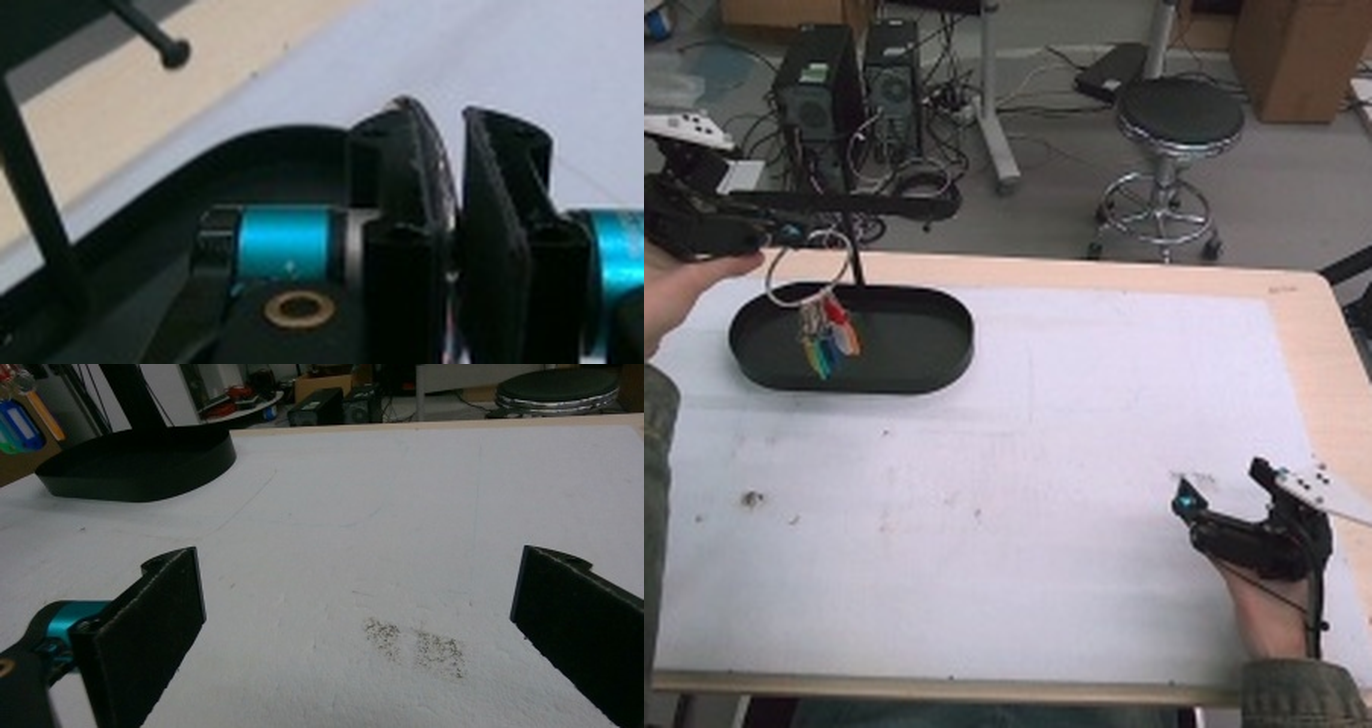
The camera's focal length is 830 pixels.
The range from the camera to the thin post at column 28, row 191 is 0.285 m.
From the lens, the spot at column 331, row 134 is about 0.394 m away.
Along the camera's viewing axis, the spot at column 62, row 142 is 0.450 m out.
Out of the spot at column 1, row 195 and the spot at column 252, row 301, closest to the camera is the spot at column 252, row 301.
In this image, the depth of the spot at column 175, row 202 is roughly 0.389 m.
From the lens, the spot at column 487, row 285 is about 0.092 m away.
